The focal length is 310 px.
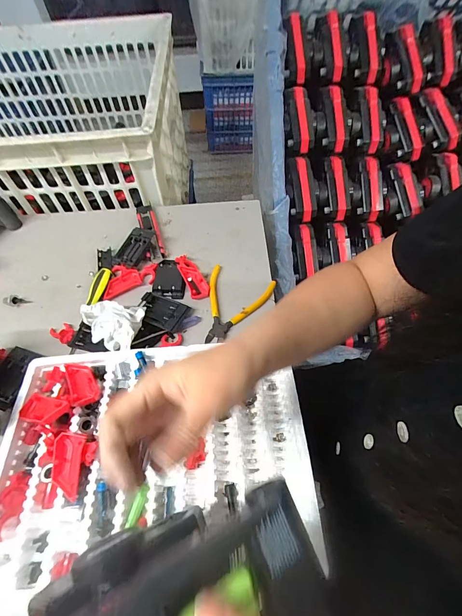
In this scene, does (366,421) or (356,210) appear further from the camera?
(356,210)

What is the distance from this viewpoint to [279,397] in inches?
15.94

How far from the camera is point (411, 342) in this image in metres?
0.323

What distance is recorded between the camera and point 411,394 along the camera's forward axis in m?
0.331

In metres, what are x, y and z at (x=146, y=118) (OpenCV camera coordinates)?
(-0.147, -0.329, 0.540)

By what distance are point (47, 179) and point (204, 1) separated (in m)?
1.242

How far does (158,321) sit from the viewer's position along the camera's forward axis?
486 millimetres

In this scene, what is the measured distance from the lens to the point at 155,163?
58.0 cm

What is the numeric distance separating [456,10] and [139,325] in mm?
1000

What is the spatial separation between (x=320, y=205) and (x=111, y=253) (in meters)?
0.460

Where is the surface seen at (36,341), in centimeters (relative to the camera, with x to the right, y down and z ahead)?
(-30.0, 5.2, 48.1)

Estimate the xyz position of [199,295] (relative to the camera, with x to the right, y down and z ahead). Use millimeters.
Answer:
(-51, -21, 507)

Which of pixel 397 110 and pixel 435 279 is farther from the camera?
pixel 397 110

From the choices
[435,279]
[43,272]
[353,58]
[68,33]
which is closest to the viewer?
[435,279]

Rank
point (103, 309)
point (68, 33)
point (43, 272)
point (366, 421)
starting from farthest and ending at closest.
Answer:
point (68, 33)
point (43, 272)
point (103, 309)
point (366, 421)

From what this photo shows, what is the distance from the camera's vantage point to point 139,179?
60.1 cm

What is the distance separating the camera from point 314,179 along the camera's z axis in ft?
2.287

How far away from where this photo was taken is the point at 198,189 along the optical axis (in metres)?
1.804

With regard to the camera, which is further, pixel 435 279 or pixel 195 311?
pixel 195 311

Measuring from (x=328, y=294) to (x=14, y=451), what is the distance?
0.400 meters

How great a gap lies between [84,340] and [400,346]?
16.74 inches

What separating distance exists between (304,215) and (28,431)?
62.8cm

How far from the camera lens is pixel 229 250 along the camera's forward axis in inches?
22.59
